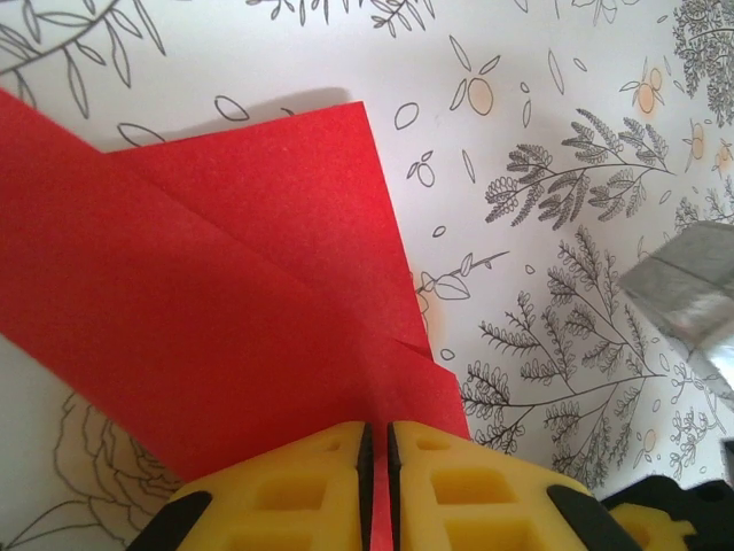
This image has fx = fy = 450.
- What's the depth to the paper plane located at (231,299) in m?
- I'd estimate 0.077 metres.
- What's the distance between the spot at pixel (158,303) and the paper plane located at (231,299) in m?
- The distance is about 0.011 metres.
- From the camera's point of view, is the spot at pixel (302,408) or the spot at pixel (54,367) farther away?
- It would be the spot at pixel (302,408).
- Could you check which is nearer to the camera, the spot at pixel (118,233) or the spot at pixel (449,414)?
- Closer: the spot at pixel (118,233)
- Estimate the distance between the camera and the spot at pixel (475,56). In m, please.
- About 0.112 metres from the camera.
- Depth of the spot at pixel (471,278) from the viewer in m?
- Close to 0.114 metres.
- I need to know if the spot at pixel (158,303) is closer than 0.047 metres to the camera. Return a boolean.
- false
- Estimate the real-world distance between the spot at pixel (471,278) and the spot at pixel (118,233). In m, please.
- ~0.079 metres
